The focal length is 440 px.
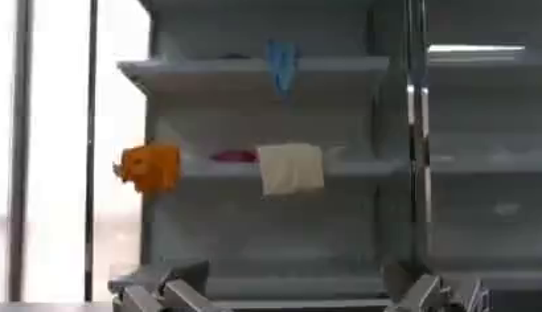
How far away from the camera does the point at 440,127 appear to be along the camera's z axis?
169.0 centimetres

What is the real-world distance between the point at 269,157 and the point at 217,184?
42.5 cm

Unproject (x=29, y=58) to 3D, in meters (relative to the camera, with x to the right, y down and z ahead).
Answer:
(-1.125, -0.451, 2.098)

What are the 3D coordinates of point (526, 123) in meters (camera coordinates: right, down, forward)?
(0.999, -0.126, 1.673)

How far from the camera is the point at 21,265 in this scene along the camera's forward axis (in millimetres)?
1974

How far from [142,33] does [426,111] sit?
1.338 m

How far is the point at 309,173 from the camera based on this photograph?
4.383 ft

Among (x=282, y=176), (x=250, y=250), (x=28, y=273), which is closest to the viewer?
(x=282, y=176)

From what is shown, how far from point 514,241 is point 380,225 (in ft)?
1.708

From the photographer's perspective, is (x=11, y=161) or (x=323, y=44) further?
(x=11, y=161)

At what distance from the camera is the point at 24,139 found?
2050 millimetres

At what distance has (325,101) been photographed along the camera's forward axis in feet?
5.723

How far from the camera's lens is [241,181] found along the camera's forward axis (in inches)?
67.11

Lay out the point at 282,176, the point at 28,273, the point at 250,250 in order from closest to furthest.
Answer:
the point at 282,176 → the point at 250,250 → the point at 28,273

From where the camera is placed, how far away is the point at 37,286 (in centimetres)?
196.0

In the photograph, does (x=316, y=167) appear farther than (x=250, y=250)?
No

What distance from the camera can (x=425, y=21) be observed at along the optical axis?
1.286m

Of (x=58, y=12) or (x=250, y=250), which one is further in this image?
(x=58, y=12)

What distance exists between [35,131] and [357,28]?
1515 millimetres

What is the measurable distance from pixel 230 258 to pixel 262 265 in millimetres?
180

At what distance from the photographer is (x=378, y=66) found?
140.4 centimetres

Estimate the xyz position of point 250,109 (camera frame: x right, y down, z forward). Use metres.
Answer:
(-0.080, -0.185, 1.770)

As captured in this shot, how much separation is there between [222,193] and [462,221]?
0.918 metres
